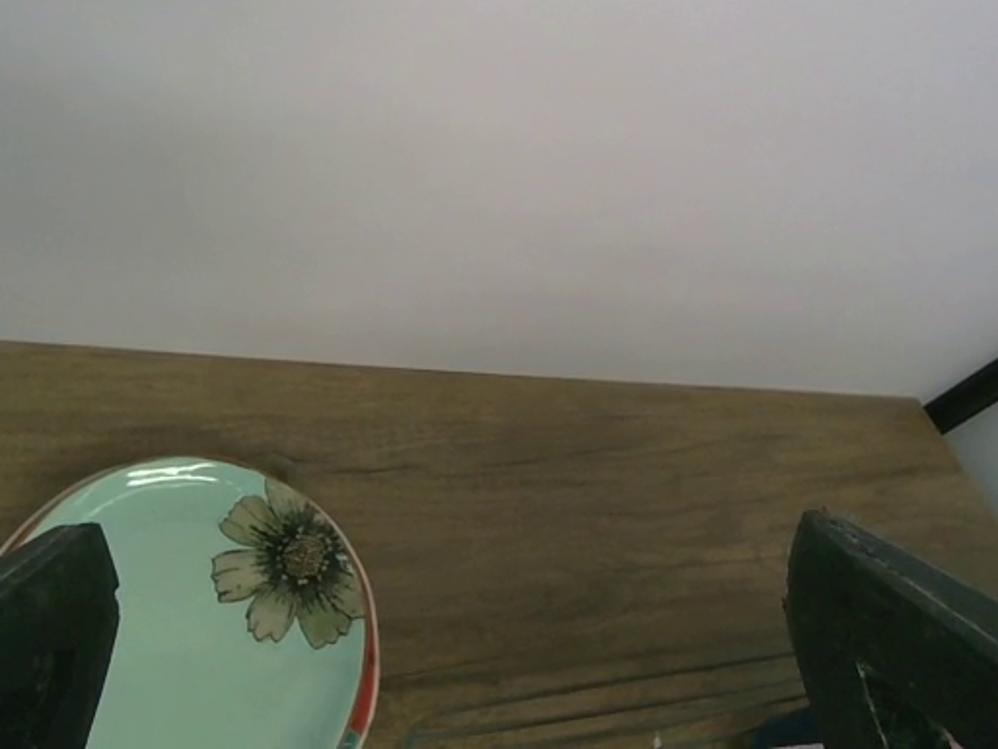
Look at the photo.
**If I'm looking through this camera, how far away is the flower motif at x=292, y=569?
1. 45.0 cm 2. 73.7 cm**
1

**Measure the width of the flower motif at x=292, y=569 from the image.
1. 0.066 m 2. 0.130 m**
1

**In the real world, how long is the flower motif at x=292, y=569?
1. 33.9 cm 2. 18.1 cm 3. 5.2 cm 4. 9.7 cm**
4

